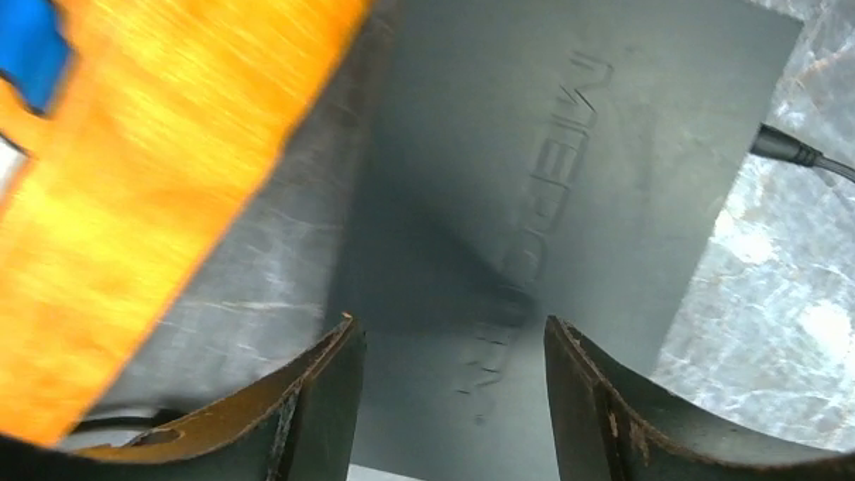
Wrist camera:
hand lateral shift for the blue cloth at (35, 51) = Left: 9.6 cm
forward distance from the gripper tips along the gripper's pointing direction to the blue cloth = 3.8 cm
